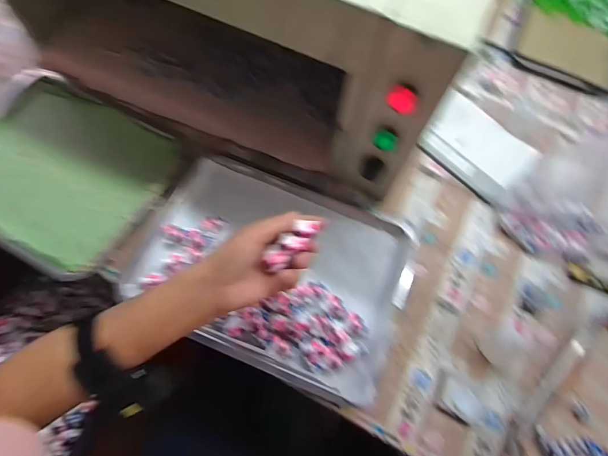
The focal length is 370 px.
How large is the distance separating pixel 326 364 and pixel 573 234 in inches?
15.82

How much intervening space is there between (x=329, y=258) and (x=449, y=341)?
0.192 metres

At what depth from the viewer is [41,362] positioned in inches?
12.87

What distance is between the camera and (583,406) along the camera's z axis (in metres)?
0.458

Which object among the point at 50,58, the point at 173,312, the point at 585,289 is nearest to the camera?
the point at 173,312

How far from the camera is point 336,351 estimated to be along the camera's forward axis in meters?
0.462

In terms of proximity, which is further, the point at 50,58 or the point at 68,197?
the point at 50,58

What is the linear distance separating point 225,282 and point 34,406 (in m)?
0.192

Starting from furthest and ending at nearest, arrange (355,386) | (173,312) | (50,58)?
1. (50,58)
2. (355,386)
3. (173,312)

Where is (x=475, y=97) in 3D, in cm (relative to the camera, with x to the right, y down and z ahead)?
(30.5, -23.2, 66.7)

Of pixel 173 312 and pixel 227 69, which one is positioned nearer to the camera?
pixel 173 312

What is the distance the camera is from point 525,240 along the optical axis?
549 millimetres

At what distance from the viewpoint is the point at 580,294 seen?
1.706ft

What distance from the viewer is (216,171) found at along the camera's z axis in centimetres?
55.3

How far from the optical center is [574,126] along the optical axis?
65.2 centimetres

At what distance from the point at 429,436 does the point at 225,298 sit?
30.3 cm

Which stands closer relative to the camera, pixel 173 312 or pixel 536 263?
pixel 173 312

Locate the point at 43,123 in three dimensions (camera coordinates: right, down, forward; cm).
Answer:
(-40.3, -16.2, 57.7)

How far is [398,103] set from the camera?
386 mm

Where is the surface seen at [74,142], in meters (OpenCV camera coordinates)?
(-0.353, -0.132, 0.573)

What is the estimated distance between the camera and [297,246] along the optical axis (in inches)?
15.05

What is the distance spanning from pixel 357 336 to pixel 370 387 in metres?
0.061

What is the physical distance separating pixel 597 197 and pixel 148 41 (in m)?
0.763
